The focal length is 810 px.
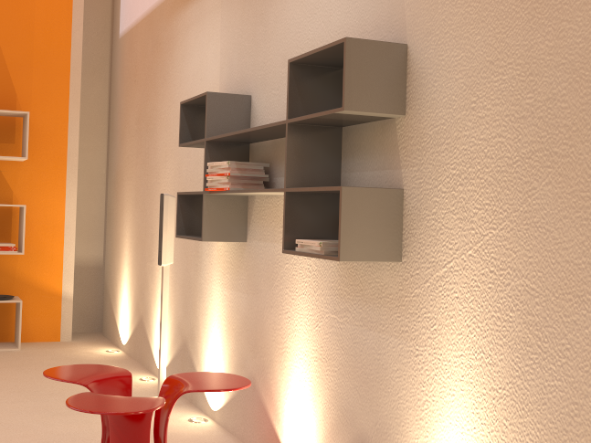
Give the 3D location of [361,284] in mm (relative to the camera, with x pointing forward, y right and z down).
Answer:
(3225, 255, 246)

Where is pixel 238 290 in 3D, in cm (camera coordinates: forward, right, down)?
(442, -31, 37)

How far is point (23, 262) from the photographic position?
276 inches

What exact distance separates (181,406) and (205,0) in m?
2.55

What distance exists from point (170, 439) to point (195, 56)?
2434 mm

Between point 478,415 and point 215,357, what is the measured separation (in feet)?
7.93

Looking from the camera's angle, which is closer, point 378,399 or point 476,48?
point 476,48

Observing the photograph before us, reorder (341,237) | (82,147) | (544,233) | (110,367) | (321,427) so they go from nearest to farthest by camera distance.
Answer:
(544,233), (341,237), (321,427), (110,367), (82,147)

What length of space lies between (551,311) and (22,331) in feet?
18.7

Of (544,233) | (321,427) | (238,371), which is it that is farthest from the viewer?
(238,371)

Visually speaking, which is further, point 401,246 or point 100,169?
point 100,169

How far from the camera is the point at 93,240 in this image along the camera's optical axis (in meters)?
7.77

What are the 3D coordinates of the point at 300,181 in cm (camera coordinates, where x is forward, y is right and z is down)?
(331, 2, -16)

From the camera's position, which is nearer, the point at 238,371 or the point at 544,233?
the point at 544,233

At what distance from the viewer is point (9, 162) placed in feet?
22.8

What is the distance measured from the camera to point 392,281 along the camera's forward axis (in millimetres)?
3021

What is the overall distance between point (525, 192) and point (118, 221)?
5278 millimetres

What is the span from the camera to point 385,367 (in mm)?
3055

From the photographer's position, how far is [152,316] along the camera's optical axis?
237 inches

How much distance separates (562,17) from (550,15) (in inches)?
1.9

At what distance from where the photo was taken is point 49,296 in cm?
712

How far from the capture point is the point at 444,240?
273cm

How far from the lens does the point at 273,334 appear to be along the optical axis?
398 cm
